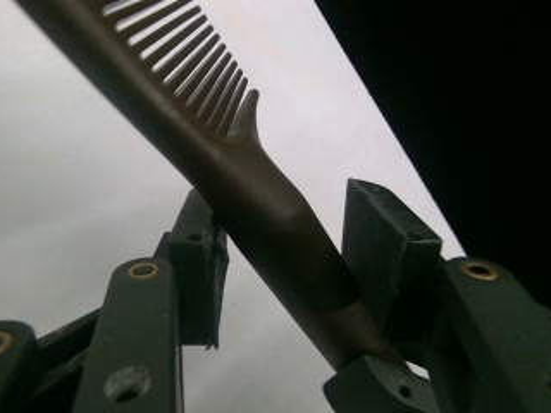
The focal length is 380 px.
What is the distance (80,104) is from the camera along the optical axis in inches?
6.48

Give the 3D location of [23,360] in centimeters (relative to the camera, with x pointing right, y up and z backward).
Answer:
(-3.6, -2.2, -5.1)

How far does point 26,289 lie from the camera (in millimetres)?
126

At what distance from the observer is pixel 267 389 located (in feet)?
0.596

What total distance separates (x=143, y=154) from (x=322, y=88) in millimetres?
190

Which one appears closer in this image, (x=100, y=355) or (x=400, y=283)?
(x=100, y=355)

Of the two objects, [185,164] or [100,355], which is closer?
[100,355]

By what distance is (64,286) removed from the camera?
0.135 metres

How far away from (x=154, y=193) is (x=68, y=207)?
4.0 cm

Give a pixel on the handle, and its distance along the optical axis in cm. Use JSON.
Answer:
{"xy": [262, 214], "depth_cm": 8.5}

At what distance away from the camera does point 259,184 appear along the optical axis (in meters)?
0.086

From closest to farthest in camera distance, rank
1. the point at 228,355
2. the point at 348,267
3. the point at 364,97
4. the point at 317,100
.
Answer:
the point at 348,267 → the point at 228,355 → the point at 317,100 → the point at 364,97

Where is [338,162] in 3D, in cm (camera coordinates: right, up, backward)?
(4.9, 3.4, -29.6)

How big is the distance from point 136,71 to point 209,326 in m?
0.054

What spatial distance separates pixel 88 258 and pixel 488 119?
0.625m

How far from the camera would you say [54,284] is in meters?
0.133

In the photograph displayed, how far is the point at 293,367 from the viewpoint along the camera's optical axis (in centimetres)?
19.8

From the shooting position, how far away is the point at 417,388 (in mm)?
81
